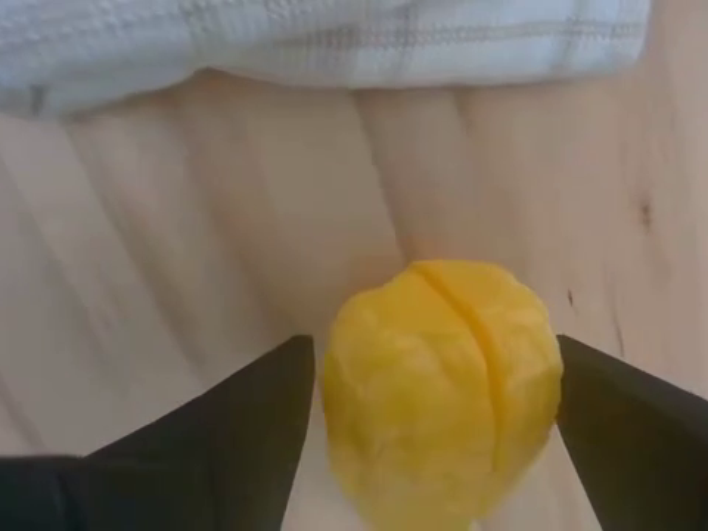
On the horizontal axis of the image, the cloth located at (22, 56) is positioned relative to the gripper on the left.
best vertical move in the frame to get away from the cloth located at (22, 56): down
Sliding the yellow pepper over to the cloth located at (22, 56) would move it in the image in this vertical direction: up.
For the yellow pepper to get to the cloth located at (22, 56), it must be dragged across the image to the left.
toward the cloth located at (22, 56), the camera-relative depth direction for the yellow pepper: closer
